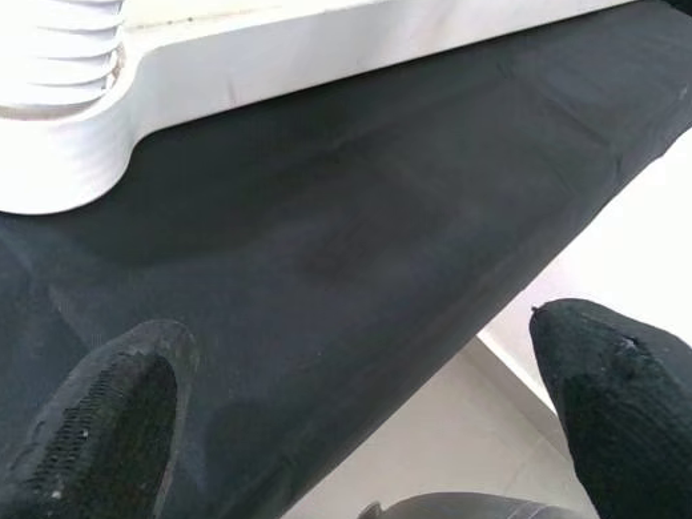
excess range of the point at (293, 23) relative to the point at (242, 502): 6.8 centimetres
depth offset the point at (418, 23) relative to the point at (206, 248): 9.3 centimetres
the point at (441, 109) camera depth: 27.7 centimetres
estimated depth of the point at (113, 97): 15.8 centimetres
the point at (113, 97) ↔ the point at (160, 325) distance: 9.5 centimetres
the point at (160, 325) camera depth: 9.3 centimetres
